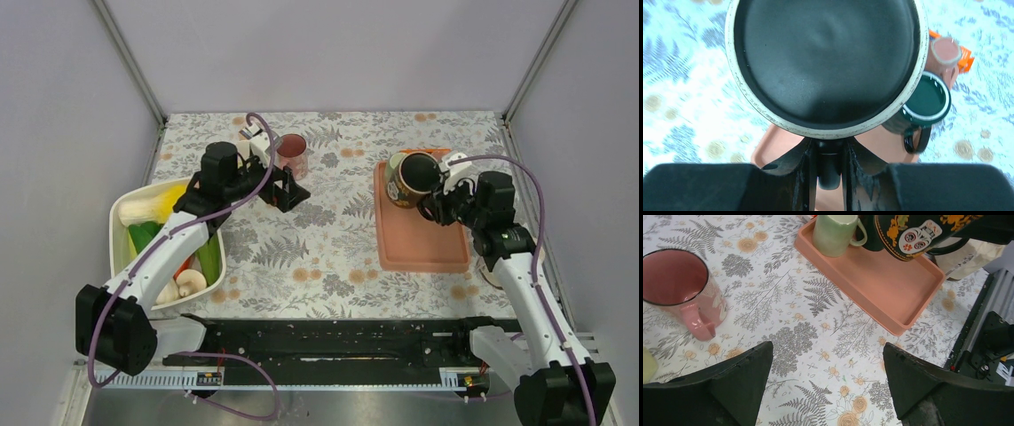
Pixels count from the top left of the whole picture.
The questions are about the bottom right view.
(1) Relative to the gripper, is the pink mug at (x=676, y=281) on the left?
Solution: Yes.
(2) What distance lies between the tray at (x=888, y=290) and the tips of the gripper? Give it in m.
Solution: About 0.354 metres.
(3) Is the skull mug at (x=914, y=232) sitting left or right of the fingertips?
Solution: Right.
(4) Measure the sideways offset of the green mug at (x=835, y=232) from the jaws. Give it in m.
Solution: Right 0.015 metres.
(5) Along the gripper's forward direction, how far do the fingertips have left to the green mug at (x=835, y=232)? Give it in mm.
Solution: About 302 millimetres.
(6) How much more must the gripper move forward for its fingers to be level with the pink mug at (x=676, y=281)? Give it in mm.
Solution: About 151 millimetres.
